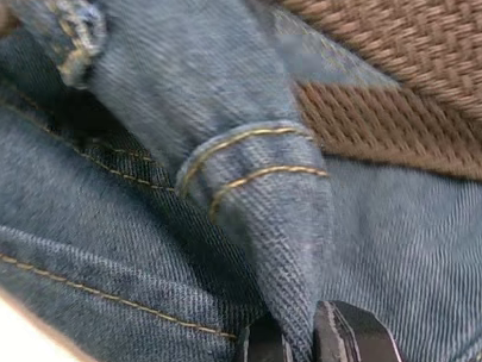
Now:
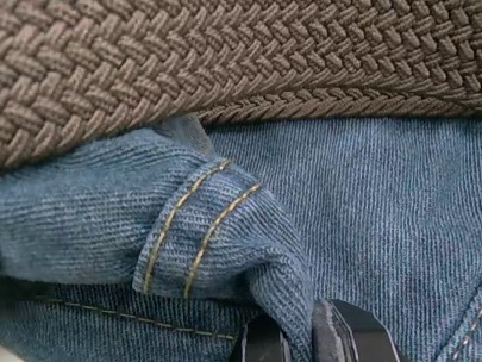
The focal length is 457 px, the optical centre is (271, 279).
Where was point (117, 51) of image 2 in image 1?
out of view
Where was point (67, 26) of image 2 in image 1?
out of view
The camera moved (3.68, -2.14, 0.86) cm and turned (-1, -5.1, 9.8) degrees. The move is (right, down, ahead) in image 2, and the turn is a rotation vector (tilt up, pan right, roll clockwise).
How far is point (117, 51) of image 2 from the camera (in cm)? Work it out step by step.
Match in image 1: out of view, so can't triangulate
Depth ≈ 8.4 cm
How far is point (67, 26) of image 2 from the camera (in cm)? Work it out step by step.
Match in image 1: out of view, so can't triangulate
Depth ≈ 7.8 cm
